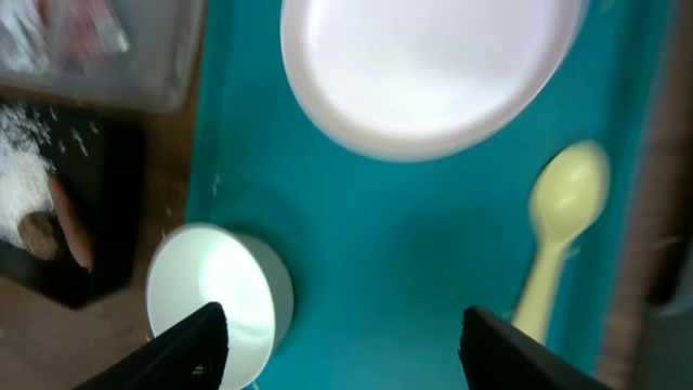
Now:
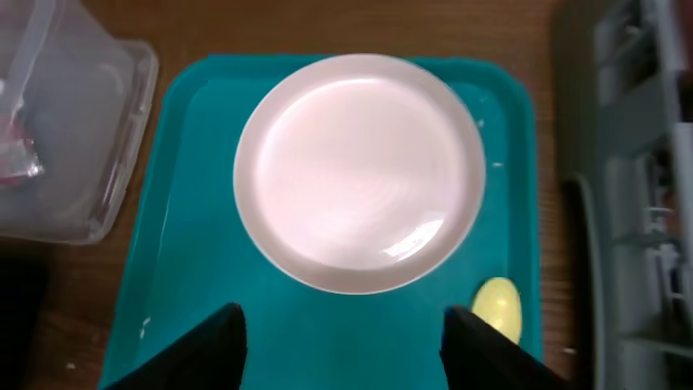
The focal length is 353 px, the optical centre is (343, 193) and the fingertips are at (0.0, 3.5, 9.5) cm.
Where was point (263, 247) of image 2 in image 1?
[314, 113]
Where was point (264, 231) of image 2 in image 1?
[317, 96]
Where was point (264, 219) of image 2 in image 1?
[318, 84]
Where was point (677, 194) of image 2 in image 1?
out of view
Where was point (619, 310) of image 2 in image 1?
out of view
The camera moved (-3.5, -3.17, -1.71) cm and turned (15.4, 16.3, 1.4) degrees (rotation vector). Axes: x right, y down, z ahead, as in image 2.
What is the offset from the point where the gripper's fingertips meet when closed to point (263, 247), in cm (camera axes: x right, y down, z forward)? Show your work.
Match in image 1: (314, 113)
Lens distortion: small
Without the rotation = (314, 113) rotated by (-15.4, -16.3, -1.4) degrees = (208, 210)
Shift in x = 208 - 263 = -55 px
Pixels from centre = 208 - 343 = -135 px
Depth = (focal length * move right - pixels from centre * move ahead) / shift = (353 * (-3.5) - (-135) * (-1.71)) / (-55) = (-1235.5 - 230.85) / (-55) = -1466.35 / (-55) = 26.7 cm
Right of the camera = (x - centre x) * depth / focal length = (263 - 343) * 26.7 / 353 = -6.1 cm
Down from the camera = (y - centre y) * depth / focal length = (247 - 193) * 26.7 / 353 = 4.1 cm
From the fingertips = (right, down, depth) - fingertips = (-6.1, 4.1, 26.7) - (0.0, 3.5, 9.5) = (-6.1, 0.6, 17.2) cm
Would the fingertips close on that exact spot? no
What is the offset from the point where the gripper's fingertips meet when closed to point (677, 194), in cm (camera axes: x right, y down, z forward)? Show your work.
Match in image 1: out of view, so can't triangulate
Depth: about 16.6 cm
Right of the camera: about 15.9 cm
Down from the camera: about 0.0 cm
From the fingertips = (right, down, depth) - fingertips = (15.9, 0.0, 16.6) - (0.0, 3.5, 9.5) = (15.9, -3.5, 7.1) cm
Would the fingertips close on that exact spot? no
